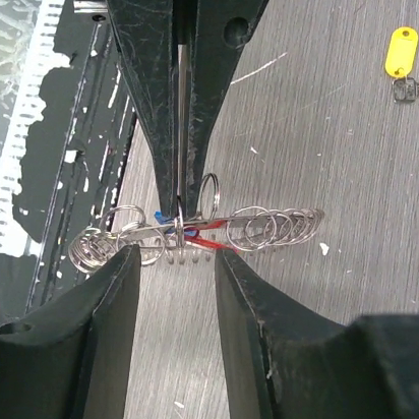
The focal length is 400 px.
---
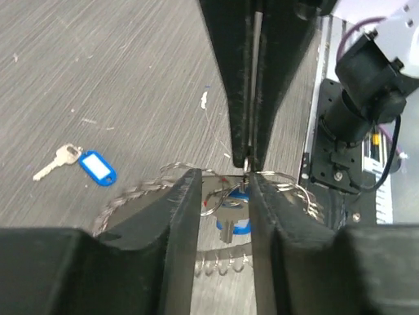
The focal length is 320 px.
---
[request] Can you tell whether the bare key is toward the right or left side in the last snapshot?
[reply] left
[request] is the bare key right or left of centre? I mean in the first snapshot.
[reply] right
